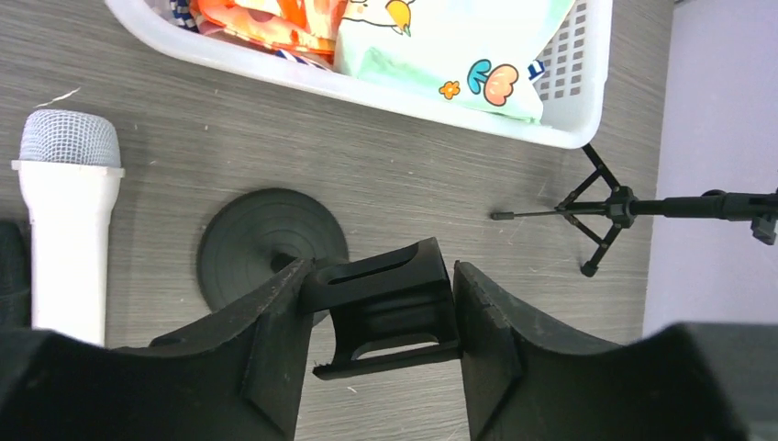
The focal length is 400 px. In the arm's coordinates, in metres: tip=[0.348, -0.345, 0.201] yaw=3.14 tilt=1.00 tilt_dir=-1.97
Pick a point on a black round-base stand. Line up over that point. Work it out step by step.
Black round-base stand: pixel (273, 227)
Spot straight below the gripper: (382, 270)
Error right in the image ≈ 0.004 m
Error up in the image ≈ 0.018 m
Image right, in the arm's axes = (cos(yaw), sin(yaw)) = (cos(3.14), sin(3.14)) = (-1.000, 0.002)
Image up, in the arm's axes = (-sin(yaw), cos(yaw)) = (-0.002, -1.000)
Move = error right * image right + error up * image up = 0.004 * (-1.000, 0.002) + 0.018 * (-0.002, -1.000) = (-0.004, -0.018) m
New position = tip + move = (0.348, -0.345) + (-0.004, -0.018) = (0.344, -0.363) m
Distance to move = sqrt((-0.004)^2 + (-0.018)^2) = 0.018 m
Lined up before the move (within 0.02 m)? 0.018 < 0.02, so yes
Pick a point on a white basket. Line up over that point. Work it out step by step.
White basket: pixel (571, 86)
Spot straight below the gripper: (382, 270)
Error right in the image ≈ 0.233 m
Error up in the image ≈ 0.138 m
Image right, in the arm's axes = (cos(yaw), sin(yaw)) = (cos(3.14), sin(3.14)) = (-1.000, 0.002)
Image up, in the arm's axes = (-sin(yaw), cos(yaw)) = (-0.002, -1.000)
Move = error right * image right + error up * image up = 0.233 * (-1.000, 0.002) + 0.138 * (-0.002, -1.000) = (-0.233, -0.138) m
New position = tip + move = (0.348, -0.345) + (-0.233, -0.138) = (0.115, -0.483) m
Distance to move = sqrt((-0.233)^2 + (-0.138)^2) = 0.271 m
Lined up before the move (within 0.02 m)? 0.271 >= 0.02, so no
